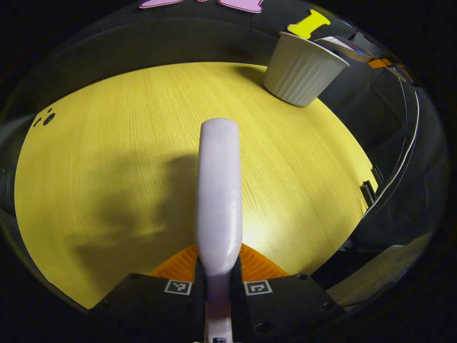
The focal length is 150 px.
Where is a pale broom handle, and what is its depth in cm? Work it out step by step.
Pixel: (219, 190)
Opposite edges: (195, 230), (242, 230)
Size in pixels = 242 - 195 = 47 px
Physical size: about 3.6 cm
Distance from the camera = focal length * physical size / size in pixels = 150 * 3.6 / 47 = 11.5 cm
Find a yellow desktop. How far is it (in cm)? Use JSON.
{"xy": [112, 157], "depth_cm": 18.3}
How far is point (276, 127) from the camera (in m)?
0.263
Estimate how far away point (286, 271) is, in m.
0.156
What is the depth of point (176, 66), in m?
0.311
